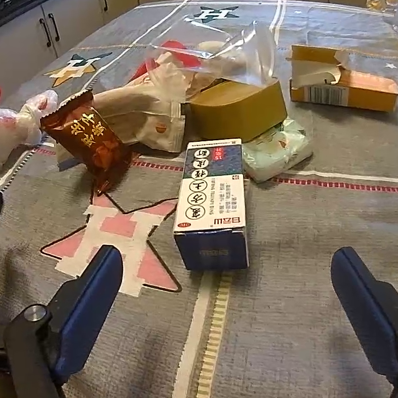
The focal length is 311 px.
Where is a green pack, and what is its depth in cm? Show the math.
Pixel: (277, 149)
Edges: (266, 133), (288, 170)
Apparent size = √((288 − 266)² + (170 − 133)²) = 43 px
Actual size ≈ 3.2 cm
Distance = focal length × actual size ÷ apparent size = 311 × 3.2 ÷ 43 = 23.1 cm
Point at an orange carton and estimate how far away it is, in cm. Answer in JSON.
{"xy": [342, 83], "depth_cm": 26.5}
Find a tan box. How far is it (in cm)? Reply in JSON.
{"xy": [240, 112], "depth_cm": 21.6}
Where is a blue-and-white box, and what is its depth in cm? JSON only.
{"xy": [213, 203], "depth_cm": 15.6}
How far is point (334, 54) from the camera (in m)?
0.241
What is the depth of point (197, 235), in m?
0.143
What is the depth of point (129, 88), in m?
0.226
